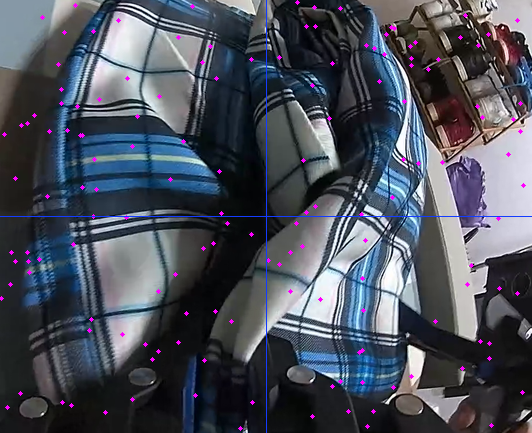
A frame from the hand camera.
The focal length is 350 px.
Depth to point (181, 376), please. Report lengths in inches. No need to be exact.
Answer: 3
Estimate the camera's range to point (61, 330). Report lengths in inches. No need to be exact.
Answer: 3
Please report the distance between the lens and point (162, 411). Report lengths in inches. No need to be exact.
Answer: 3
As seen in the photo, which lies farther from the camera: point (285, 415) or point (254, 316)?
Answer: point (254, 316)
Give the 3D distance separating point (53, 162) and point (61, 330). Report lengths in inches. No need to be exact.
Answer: 2
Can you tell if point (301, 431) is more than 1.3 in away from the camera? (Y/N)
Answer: Y
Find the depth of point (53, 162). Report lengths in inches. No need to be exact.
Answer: 4
